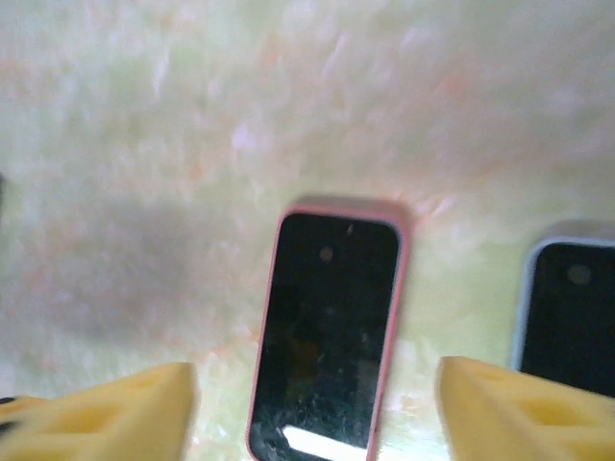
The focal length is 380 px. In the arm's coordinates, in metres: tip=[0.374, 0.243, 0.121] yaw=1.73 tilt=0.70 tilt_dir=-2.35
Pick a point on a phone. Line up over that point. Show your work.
Phone: pixel (327, 337)
Going straight down, the gripper lands at: (414, 322)
Error right in the image ≈ -0.044 m
Error up in the image ≈ -0.008 m
Image right, in the arm's axes = (cos(yaw), sin(yaw)) = (cos(1.73), sin(1.73)) = (-0.159, 0.987)
Image up, in the arm's axes = (-sin(yaw), cos(yaw)) = (-0.987, -0.159)
Move = error right * image right + error up * image up = -0.044 * (-0.159, 0.987) + (-0.008) * (-0.987, -0.159) = (0.015, -0.042) m
Goal = tip + move = (0.374, 0.243) + (0.015, -0.042) = (0.389, 0.201) m
Length of the move = sqrt(0.015^2 + (-0.042)^2) = 0.045 m
Lined up before the move (within 0.02 m)? 0.045 >= 0.02, so no
